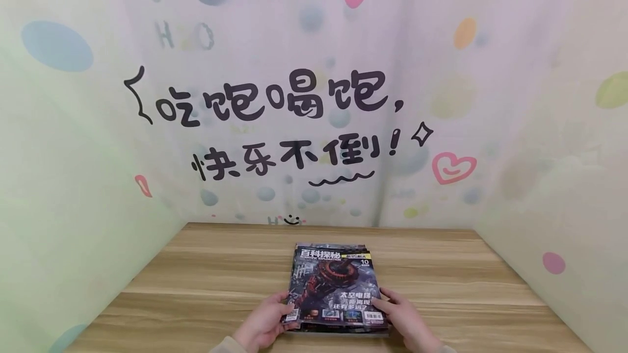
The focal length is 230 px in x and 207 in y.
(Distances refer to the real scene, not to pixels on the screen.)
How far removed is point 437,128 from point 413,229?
388 millimetres

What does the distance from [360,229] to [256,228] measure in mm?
363

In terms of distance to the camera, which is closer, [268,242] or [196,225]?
[268,242]

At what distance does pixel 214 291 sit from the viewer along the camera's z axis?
565 millimetres

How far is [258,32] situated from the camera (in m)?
0.552

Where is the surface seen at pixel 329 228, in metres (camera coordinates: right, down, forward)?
(0.050, 0.202, 0.820)

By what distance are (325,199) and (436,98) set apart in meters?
0.452

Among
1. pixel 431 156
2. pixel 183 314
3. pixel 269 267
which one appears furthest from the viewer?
pixel 431 156

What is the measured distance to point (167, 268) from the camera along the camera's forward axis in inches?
24.86

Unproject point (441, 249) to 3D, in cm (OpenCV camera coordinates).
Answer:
(38.8, 24.8, 71.6)

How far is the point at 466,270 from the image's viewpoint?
0.632 m

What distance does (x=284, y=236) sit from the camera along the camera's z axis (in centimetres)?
77.8

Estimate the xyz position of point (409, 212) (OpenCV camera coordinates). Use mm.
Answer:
(322, 135, 799)

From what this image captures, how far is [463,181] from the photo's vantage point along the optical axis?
0.728 metres

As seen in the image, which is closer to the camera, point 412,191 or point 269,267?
point 269,267

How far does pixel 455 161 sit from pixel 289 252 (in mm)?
581

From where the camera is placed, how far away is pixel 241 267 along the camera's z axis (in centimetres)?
63.6

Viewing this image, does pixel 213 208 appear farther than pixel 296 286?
Yes

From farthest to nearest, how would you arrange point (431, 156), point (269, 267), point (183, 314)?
point (431, 156) > point (269, 267) > point (183, 314)

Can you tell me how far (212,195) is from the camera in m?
0.757

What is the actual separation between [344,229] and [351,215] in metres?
0.063

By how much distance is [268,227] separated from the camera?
83.1 cm

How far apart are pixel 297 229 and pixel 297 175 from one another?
8.91 inches
